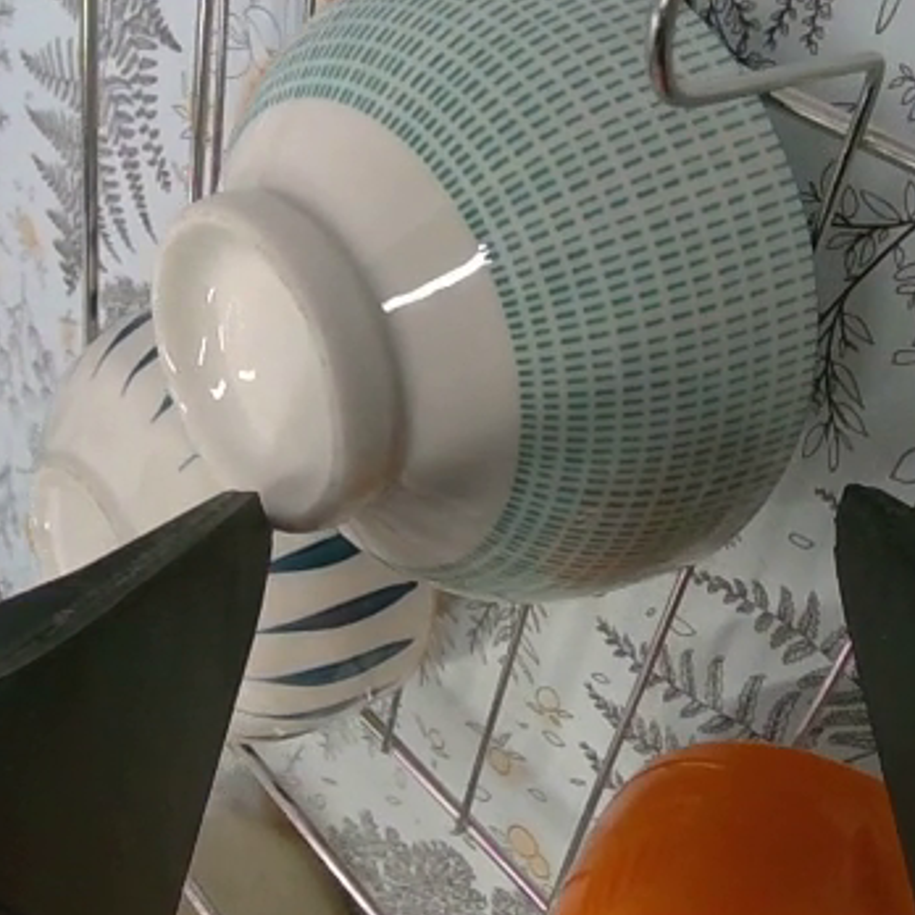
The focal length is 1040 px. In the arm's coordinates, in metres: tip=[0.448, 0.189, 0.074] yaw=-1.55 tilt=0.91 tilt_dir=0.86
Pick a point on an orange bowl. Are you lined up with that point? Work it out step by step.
Orange bowl: at (737, 876)
Going straight down, the gripper lands at: (551, 515)
Offset right in the image ~ 0.027 m
Offset up in the image ~ -0.056 m
Image right, in the arm's axes = (cos(yaw), sin(yaw)) = (cos(-1.55), sin(-1.55)) = (0.021, -1.000)
Image up, in the arm's axes = (-sin(yaw), cos(yaw)) = (1.000, 0.021)
Move = offset right * image right + offset up * image up = 0.027 * (0.021, -1.000) + (-0.056) * (1.000, 0.021) = (-0.055, -0.028) m
Goal = tip + move = (0.448, 0.189) + (-0.055, -0.028) = (0.393, 0.161) m
Distance to move = sqrt((-0.055)**2 + (-0.028)**2) = 0.062 m
Lined up (within 0.02 m)? 0.062 >= 0.02, so no
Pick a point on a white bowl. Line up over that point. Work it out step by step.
White bowl: at (340, 634)
Going straight down, the gripper lands at: (551, 515)
Offset right in the image ~ -0.060 m
Offset up in the image ~ -0.046 m
Image right, in the arm's axes = (cos(yaw), sin(yaw)) = (cos(-1.55), sin(-1.55)) = (0.021, -1.000)
Image up, in the arm's axes = (-sin(yaw), cos(yaw)) = (1.000, 0.021)
Move = offset right * image right + offset up * image up = -0.060 * (0.021, -1.000) + (-0.046) * (1.000, 0.021) = (-0.047, 0.059) m
Goal = tip + move = (0.448, 0.189) + (-0.047, 0.059) = (0.401, 0.248) m
Distance to move = sqrt((-0.047)**2 + 0.059**2) = 0.075 m
Lined up before moving (within 0.02 m)? 0.075 >= 0.02, so no
